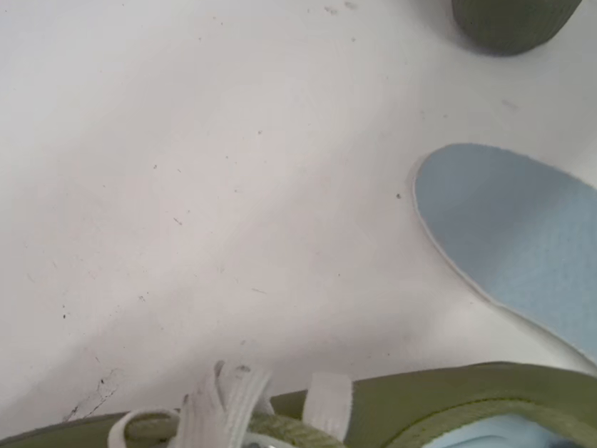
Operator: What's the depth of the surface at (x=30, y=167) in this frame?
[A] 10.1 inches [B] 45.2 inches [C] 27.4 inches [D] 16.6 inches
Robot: A
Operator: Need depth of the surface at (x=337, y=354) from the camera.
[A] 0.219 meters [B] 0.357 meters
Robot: A
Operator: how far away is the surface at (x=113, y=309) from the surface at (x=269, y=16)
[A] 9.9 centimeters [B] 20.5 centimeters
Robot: B
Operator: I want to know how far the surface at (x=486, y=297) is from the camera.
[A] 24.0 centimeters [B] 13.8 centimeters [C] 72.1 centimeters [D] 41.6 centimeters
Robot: A
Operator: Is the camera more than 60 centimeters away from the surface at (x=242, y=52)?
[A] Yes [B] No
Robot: B
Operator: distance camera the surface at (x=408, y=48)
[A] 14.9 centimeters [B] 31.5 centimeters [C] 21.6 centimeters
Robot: B
